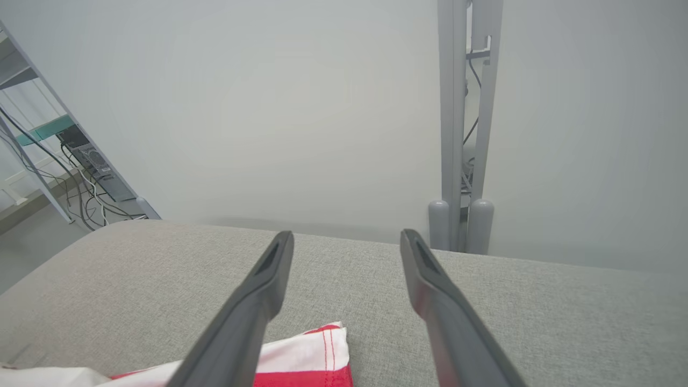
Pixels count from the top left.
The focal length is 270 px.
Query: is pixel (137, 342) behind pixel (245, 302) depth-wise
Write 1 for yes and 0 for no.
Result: 1
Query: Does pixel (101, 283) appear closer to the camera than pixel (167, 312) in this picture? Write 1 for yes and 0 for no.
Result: 0
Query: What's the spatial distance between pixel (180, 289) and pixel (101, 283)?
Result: Around 16.4 cm.
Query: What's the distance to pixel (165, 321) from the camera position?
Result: Around 27.6 cm.
